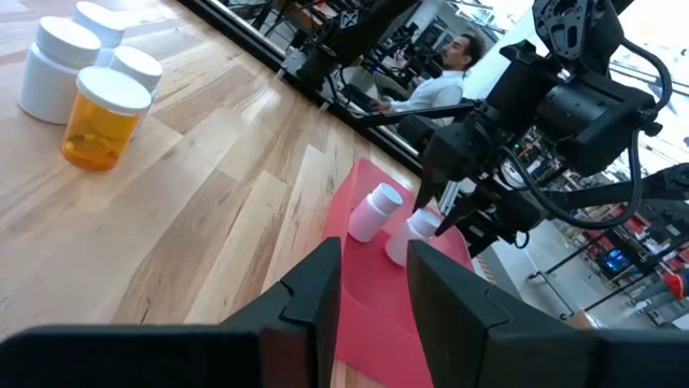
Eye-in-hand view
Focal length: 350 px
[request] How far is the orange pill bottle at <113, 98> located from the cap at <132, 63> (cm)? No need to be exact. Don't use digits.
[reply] Six centimetres
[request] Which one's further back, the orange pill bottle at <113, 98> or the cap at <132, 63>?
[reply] The cap
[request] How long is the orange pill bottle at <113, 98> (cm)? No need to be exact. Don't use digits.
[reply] Eight centimetres
